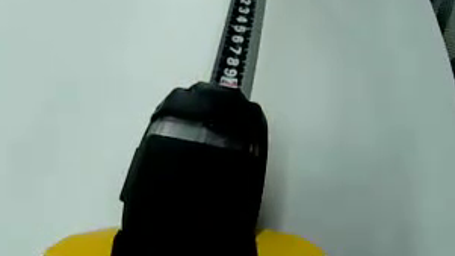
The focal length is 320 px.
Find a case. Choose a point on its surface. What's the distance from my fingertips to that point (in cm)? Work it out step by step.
Where the fingertips would meet: pixel (201, 234), depth ~ 11.6 cm
Case: pixel (195, 187), depth ~ 9.1 cm
Forward = object depth - fingertip depth = 9.1 - 11.6 = -2.5 cm
Right of the fingertips ~ -0.2 cm
Down from the fingertips ~ -2.8 cm
Distance = sqrt(forward**2 + right**2 + down**2) = sqrt((-2.5)**2 + (-0.2)**2 + (-2.8)**2) = 3.8 cm
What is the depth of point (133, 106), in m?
0.210
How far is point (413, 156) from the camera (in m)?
0.187
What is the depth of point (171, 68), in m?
0.227
